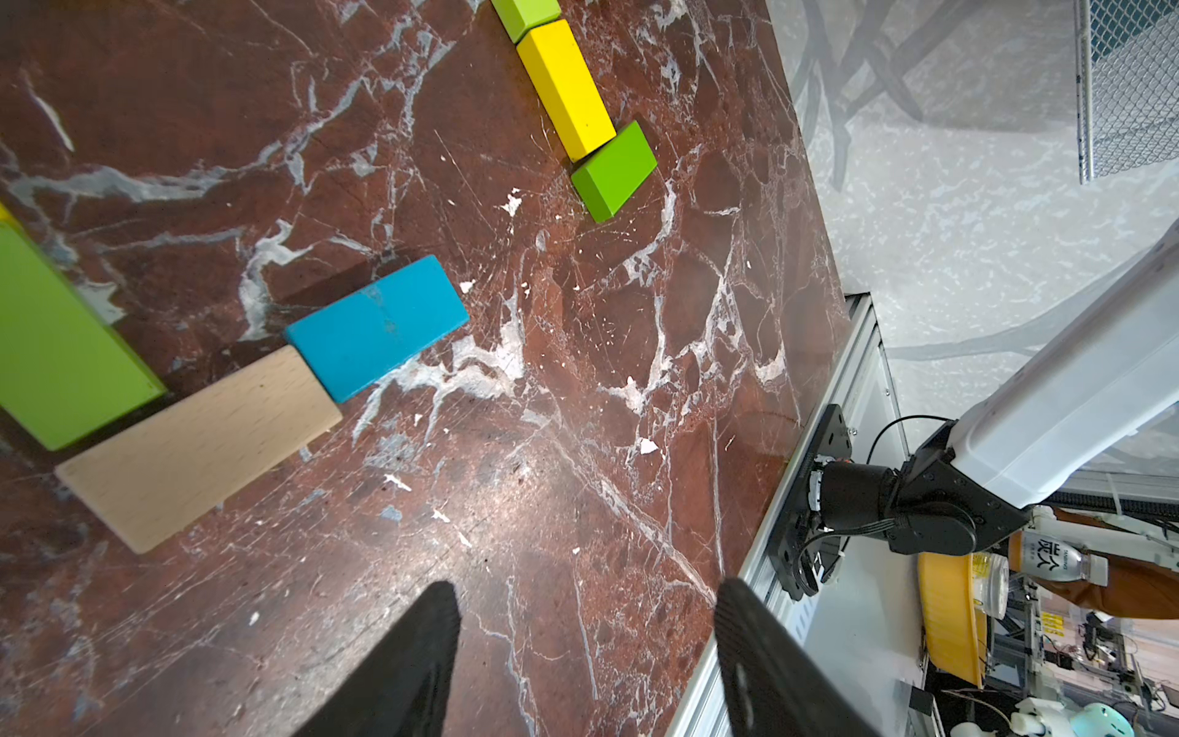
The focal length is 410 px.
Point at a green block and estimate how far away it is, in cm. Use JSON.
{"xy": [616, 170], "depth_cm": 24.4}
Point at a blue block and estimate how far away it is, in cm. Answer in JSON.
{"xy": [366, 333], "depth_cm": 15.2}
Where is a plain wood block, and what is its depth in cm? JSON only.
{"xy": [153, 477], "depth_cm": 11.5}
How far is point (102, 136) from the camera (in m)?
0.122
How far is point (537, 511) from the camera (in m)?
0.214
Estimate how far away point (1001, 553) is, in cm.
72.4
